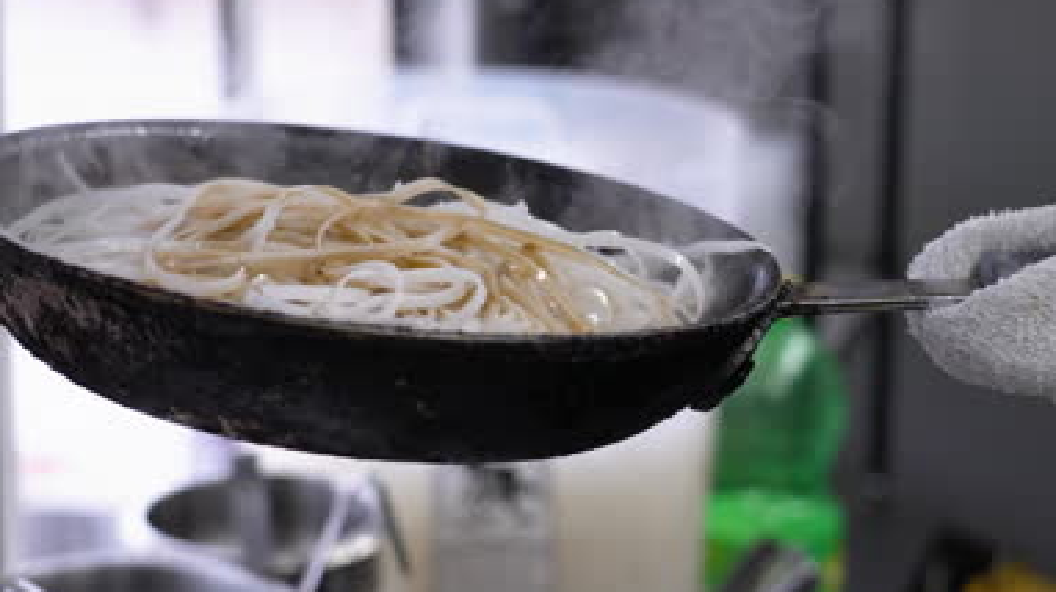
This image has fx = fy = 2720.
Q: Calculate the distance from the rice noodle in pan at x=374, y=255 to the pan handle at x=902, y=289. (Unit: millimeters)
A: My estimate is 183 mm.
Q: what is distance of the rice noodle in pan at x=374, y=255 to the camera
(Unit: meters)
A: Roughly 0.946 m from the viewpoint.
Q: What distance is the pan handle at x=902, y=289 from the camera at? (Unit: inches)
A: 36.1 in.
